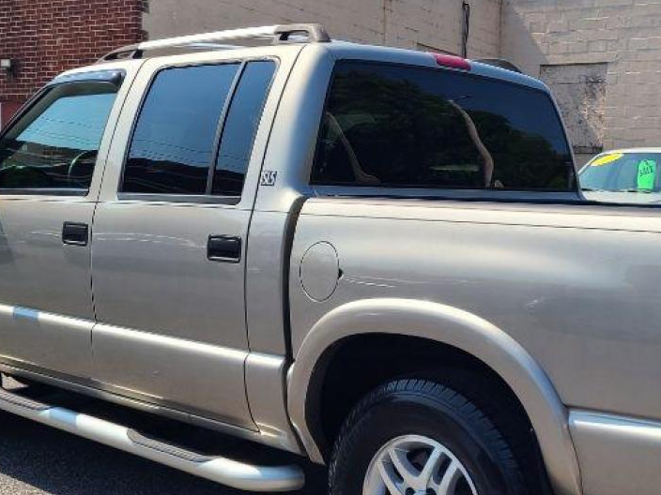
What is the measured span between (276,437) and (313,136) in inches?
43.7

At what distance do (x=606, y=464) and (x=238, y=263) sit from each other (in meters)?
1.57

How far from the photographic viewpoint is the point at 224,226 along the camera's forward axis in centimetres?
368

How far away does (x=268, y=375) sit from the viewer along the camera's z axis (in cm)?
351

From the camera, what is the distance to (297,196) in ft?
11.5

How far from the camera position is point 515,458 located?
281 centimetres

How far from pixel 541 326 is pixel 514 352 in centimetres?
12

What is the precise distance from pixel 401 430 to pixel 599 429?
2.37ft

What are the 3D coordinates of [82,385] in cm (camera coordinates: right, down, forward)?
(-110, 62, 451)

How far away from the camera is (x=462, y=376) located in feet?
9.96

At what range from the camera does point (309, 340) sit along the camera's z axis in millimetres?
3313

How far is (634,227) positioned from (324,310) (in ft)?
3.79

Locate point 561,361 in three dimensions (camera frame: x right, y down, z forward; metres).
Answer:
(0.65, 0.32, 2.67)

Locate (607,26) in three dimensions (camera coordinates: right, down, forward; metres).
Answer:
(5.22, -4.19, 18.23)

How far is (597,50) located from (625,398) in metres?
16.9

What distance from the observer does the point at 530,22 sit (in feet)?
63.9

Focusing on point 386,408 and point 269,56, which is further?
point 269,56

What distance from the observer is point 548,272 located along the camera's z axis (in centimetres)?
271

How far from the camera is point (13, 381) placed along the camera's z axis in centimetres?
670

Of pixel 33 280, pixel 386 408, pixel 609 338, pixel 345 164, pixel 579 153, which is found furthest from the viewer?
pixel 579 153

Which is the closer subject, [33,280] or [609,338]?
[609,338]

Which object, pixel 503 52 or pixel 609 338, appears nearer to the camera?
pixel 609 338

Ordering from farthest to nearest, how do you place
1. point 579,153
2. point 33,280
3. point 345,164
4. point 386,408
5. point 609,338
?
point 579,153, point 33,280, point 345,164, point 386,408, point 609,338
